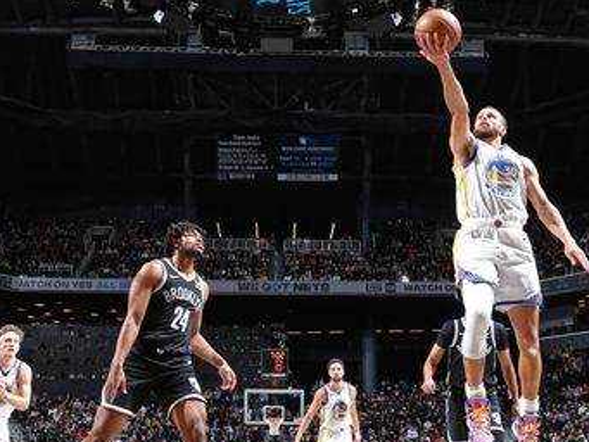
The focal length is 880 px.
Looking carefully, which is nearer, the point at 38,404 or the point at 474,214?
the point at 474,214

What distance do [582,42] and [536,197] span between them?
72.7 feet

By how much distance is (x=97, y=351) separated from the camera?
116ft

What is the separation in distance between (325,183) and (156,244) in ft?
25.0

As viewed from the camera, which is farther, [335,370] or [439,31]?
[335,370]

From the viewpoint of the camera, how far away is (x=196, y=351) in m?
6.37

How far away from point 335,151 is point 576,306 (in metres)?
12.7

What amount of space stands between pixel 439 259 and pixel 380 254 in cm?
240

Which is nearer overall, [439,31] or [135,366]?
[439,31]

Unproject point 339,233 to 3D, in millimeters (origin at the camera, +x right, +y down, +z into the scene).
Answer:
(1993, 534, 39182)

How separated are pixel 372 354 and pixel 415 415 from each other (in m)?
5.00

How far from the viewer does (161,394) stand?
5.94 meters

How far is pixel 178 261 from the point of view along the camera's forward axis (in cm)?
598

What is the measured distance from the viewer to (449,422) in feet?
22.8

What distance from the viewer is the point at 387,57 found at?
87.2 feet

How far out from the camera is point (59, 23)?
89.5 feet

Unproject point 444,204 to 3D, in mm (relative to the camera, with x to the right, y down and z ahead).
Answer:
(6849, -788, 40156)

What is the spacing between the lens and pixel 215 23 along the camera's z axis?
42.6 ft

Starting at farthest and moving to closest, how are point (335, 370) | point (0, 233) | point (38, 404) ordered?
1. point (0, 233)
2. point (38, 404)
3. point (335, 370)

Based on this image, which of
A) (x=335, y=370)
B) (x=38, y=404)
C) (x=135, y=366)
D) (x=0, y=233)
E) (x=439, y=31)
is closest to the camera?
(x=439, y=31)

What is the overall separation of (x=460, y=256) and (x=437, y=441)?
23.8 meters

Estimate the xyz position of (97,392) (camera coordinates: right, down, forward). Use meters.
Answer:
(-7.54, 6.52, 34.15)

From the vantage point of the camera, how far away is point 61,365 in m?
34.8
